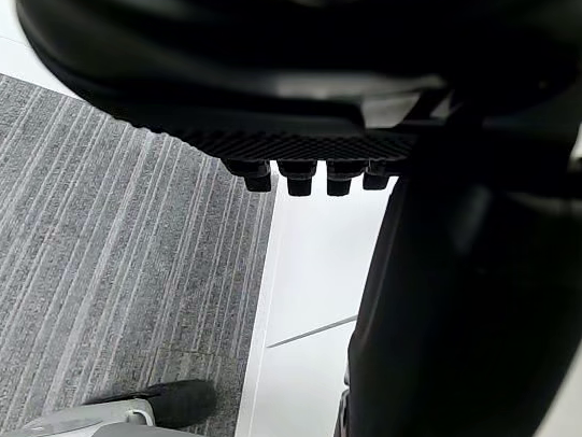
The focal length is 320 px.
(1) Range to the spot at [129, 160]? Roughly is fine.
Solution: Around 70 cm
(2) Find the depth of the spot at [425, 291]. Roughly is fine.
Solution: Around 5 cm
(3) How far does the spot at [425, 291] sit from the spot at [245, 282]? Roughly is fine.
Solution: Around 65 cm
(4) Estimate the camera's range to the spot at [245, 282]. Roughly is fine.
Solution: Around 68 cm
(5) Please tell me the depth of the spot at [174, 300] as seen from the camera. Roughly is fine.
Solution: Around 61 cm
